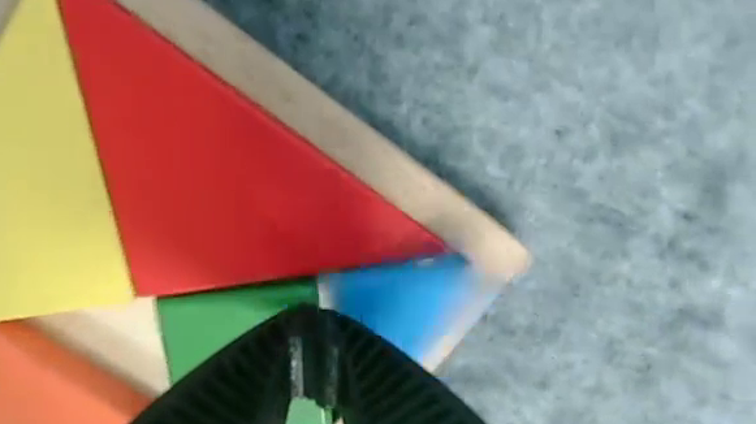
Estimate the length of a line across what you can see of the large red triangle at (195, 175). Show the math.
Physical size: about 4.4 cm
Opposite edges: (129, 267), (250, 101)
Apparent size = sqrt((250 - 129)^2 + (267 - 101)^2) = 205 px
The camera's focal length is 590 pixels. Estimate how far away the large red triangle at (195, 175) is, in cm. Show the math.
Depth = focal length * physical size / apparent size = 590 * 4.4 / 205 = 12.7 cm
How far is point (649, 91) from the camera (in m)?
0.12
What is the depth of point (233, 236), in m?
0.12
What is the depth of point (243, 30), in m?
0.12
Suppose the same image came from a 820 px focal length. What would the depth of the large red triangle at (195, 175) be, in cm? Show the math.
Depth = focal length * physical size / apparent size = 820 * 4.4 / 205 = 17.6 cm
